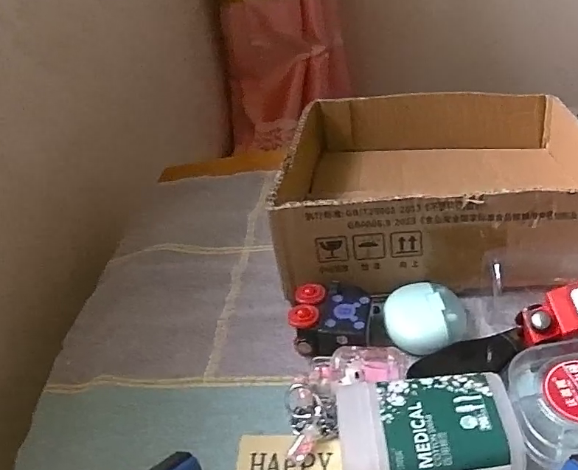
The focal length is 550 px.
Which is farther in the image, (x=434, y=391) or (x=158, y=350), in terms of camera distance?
(x=158, y=350)

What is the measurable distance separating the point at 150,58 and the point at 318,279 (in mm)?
529

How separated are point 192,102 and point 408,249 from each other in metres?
0.67

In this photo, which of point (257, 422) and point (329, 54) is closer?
point (257, 422)

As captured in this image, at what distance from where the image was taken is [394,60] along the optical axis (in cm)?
132.2

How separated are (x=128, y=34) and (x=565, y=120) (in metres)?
0.54

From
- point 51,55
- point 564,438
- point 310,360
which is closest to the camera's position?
point 564,438

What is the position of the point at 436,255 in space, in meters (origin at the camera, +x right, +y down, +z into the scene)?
(0.095, 0.013, 0.349)

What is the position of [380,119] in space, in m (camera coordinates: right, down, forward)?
(0.090, -0.120, 0.554)

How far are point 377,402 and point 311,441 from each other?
0.183 ft

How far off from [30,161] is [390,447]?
16.05 inches

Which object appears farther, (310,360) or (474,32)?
(474,32)

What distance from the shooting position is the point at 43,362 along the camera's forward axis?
452 mm

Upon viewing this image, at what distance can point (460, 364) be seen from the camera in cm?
29.6

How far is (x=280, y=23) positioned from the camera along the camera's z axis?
3.278ft

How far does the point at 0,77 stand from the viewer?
41.9 centimetres

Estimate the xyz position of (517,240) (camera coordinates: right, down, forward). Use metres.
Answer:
(0.146, 0.001, 0.334)

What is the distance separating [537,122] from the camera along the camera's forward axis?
0.53 metres

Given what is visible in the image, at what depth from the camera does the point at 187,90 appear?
0.90 metres

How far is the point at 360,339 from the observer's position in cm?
31.4

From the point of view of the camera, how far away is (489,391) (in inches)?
9.40

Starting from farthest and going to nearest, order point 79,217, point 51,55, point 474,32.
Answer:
1. point 474,32
2. point 79,217
3. point 51,55

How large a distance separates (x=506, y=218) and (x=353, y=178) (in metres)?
0.21
